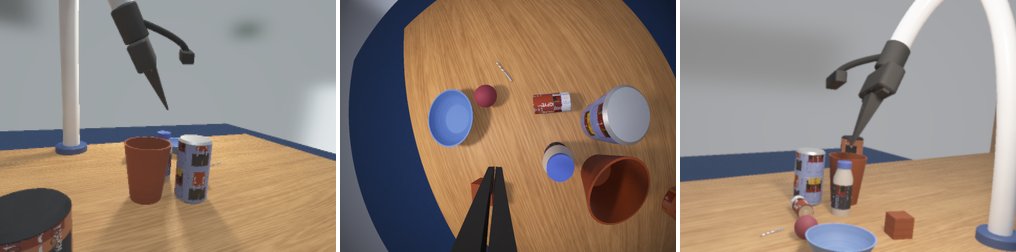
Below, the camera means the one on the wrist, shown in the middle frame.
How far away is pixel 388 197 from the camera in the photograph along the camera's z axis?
169.7 cm

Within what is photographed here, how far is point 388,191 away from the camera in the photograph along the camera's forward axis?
66.44 inches

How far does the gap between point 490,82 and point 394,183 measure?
2320mm

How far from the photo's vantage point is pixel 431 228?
4.644 feet

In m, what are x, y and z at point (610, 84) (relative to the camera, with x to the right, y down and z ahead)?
(0.194, -0.078, 0.228)

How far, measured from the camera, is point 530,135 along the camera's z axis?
0.27 meters

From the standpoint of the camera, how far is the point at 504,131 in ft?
0.92

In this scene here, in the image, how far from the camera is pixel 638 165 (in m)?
0.13

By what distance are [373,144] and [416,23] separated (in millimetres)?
2558

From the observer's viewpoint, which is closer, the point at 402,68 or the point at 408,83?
the point at 408,83

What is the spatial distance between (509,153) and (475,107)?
0.12 m

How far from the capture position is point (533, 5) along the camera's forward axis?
0.27 m

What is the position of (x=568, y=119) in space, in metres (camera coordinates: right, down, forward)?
(0.107, -0.012, 0.250)

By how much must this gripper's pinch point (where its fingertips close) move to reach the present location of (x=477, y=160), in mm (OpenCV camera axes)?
(-51, 37, 179)

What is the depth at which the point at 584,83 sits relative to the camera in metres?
0.24

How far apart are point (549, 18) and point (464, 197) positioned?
0.45 metres

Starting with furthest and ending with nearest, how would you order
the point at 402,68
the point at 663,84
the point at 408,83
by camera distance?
1. the point at 402,68
2. the point at 408,83
3. the point at 663,84

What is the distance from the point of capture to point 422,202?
4.741 ft

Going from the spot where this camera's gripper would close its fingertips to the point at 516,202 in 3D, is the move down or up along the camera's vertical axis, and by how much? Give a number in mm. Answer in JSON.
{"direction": "down", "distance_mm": 119}

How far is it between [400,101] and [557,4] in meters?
2.04

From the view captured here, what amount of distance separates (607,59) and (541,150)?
22.3 centimetres

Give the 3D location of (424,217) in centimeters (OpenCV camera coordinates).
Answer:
(-107.2, 116.8, 144.6)

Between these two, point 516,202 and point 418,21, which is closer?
point 516,202

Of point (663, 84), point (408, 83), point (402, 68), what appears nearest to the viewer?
point (663, 84)

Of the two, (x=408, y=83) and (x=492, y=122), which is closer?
(x=492, y=122)

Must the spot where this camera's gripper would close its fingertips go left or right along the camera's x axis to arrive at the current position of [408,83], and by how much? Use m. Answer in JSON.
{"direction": "left", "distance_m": 0.295}

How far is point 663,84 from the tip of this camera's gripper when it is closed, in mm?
377
